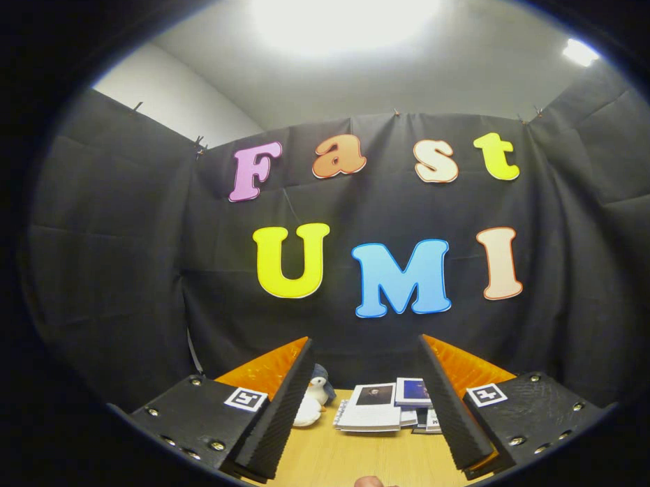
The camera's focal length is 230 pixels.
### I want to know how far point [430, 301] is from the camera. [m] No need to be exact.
Around 0.74 m

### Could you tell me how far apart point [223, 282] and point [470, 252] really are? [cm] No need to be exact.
Around 107 cm

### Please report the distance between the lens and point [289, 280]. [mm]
Around 902 mm

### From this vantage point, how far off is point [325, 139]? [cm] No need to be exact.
Around 104 cm

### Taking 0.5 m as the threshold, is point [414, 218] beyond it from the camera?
Yes

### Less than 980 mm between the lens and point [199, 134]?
No

